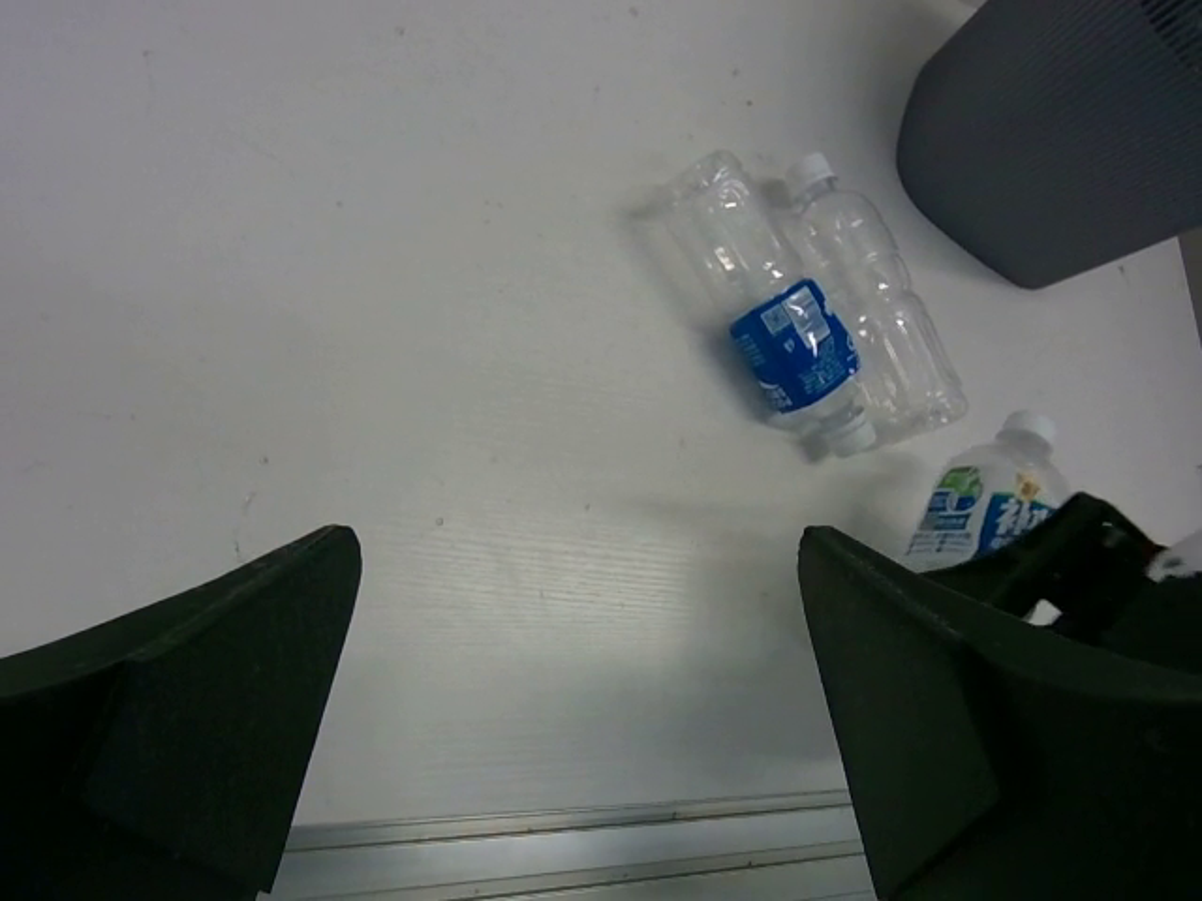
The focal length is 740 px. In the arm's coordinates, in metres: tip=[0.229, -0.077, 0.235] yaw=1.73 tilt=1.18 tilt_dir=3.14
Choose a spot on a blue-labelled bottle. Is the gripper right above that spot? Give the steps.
Blue-labelled bottle: pixel (791, 355)
Where the gripper would land: (414, 611)
Offset right in the image: about 0.208 m
Offset up in the image: about 0.154 m
Image right, in the arm's axes = (cos(yaw), sin(yaw)) = (cos(1.73), sin(1.73)) = (-0.159, 0.987)
Image up, in the arm's axes = (-sin(yaw), cos(yaw)) = (-0.987, -0.159)
Move = offset right * image right + offset up * image up = 0.208 * (-0.159, 0.987) + 0.154 * (-0.987, -0.159) = (-0.185, 0.181) m
New position = tip + move = (0.229, -0.077) + (-0.185, 0.181) = (0.044, 0.104) m
Distance to move = sqrt((-0.185)^2 + 0.181^2) = 0.259 m
Lined up (within 0.02 m)? 0.259 >= 0.02, so no
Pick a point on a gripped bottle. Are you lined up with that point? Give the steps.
Gripped bottle: pixel (973, 509)
Where the gripper would land: (414, 611)
Offset right in the image: about 0.282 m
Offset up in the image: about 0.054 m
Image right, in the arm's axes = (cos(yaw), sin(yaw)) = (cos(1.73), sin(1.73)) = (-0.159, 0.987)
Image up, in the arm's axes = (-sin(yaw), cos(yaw)) = (-0.987, -0.159)
Move = offset right * image right + offset up * image up = 0.282 * (-0.159, 0.987) + 0.054 * (-0.987, -0.159) = (-0.098, 0.270) m
New position = tip + move = (0.229, -0.077) + (-0.098, 0.270) = (0.131, 0.193) m
Distance to move = sqrt((-0.098)^2 + 0.270^2) = 0.287 m
Lined up (within 0.02 m)? 0.287 >= 0.02, so no
